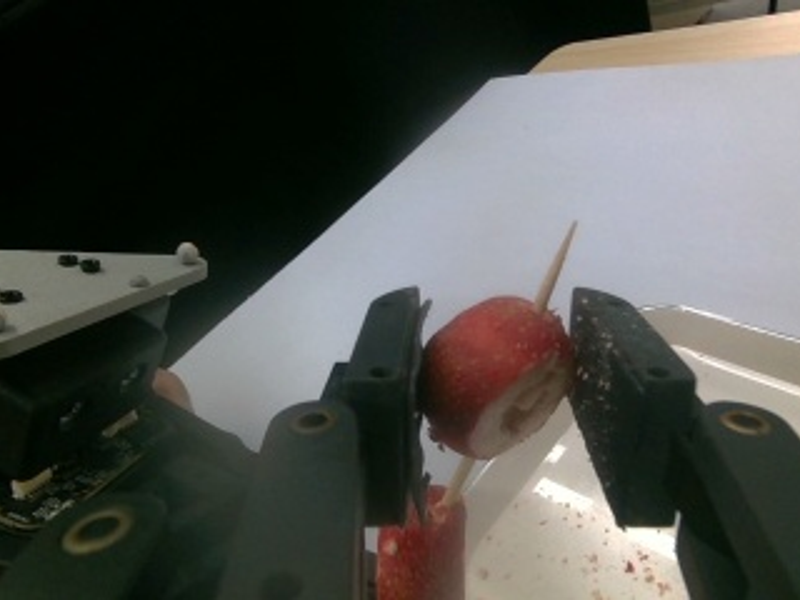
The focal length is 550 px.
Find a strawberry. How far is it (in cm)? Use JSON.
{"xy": [418, 548], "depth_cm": 10.7}
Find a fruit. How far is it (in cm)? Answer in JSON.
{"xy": [496, 356], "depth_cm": 8.7}
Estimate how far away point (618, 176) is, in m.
0.342
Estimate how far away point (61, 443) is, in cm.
13.1
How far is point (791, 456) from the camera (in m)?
0.061
